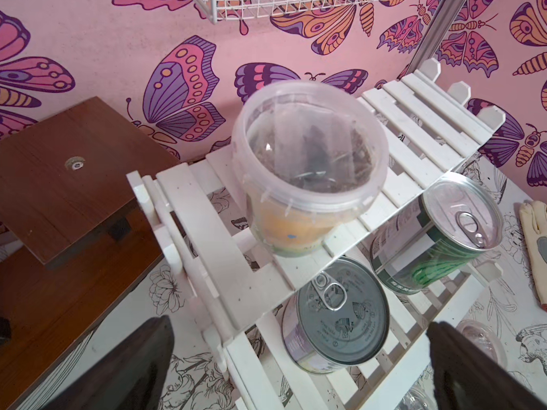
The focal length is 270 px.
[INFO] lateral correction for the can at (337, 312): Right
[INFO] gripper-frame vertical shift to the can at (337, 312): 8.9cm down
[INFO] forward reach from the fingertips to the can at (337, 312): 7.9cm
